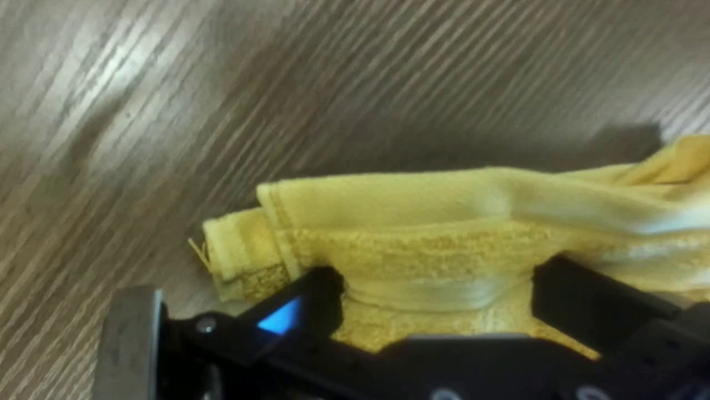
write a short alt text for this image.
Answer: a robot gripper's jaws over a piece of folded fabric on a wood-grain surface.
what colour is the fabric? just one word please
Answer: yellow
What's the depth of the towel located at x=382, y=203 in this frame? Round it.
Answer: Around 0.13 m.
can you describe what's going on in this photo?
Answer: a folded yellow cloth with a fuzzy textured band is lying on a brown wood-grain surface. the dark jaws of a gripper reach in from the bottom of the view, one on each side of part of the cloth. the picture is a bit blurry, and there's a shiny reflection on the surface at the top left.
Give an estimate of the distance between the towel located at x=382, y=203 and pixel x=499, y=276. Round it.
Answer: 0.05 m
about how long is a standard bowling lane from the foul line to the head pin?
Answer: it's about 18.3 metres, or 60 feet.
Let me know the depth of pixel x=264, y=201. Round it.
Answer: It's 0.13 m away.
